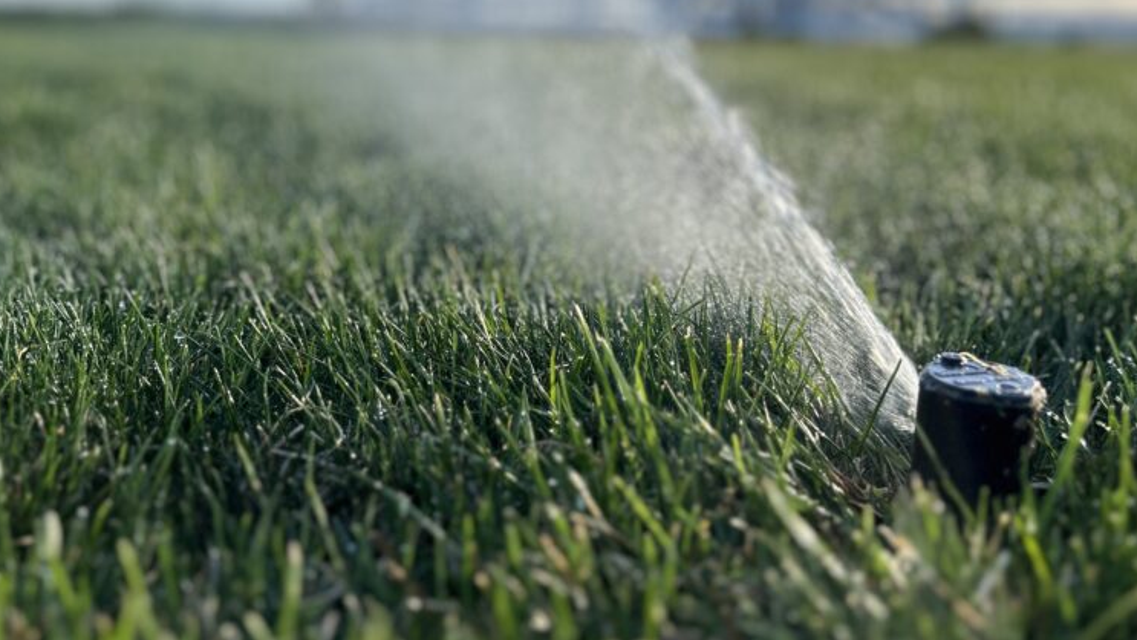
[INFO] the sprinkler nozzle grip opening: 1.5 inches
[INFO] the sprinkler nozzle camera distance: 19.5 inches
